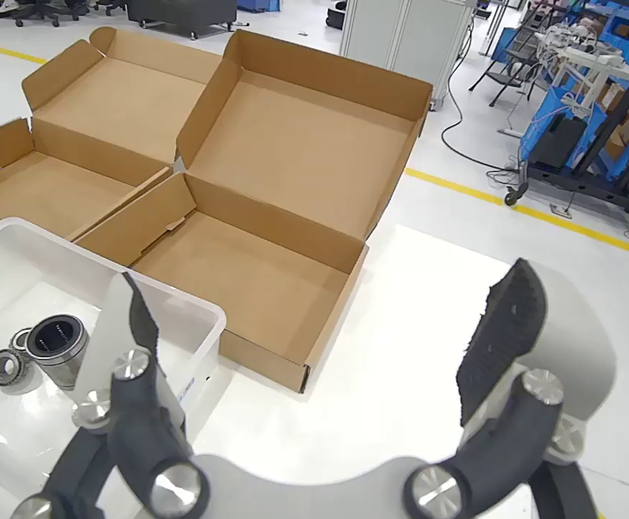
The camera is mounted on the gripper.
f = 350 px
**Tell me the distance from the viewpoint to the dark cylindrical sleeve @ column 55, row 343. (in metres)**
The dark cylindrical sleeve @ column 55, row 343 sits about 0.352 metres away.

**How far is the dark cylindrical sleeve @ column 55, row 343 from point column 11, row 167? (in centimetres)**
About 43.7 centimetres, straight-line.

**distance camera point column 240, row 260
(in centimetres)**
Around 51.5 centimetres.

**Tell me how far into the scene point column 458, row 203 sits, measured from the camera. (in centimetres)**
About 183.0 centimetres.

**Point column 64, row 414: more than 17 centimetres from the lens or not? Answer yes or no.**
Yes

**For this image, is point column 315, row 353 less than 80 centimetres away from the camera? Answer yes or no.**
Yes

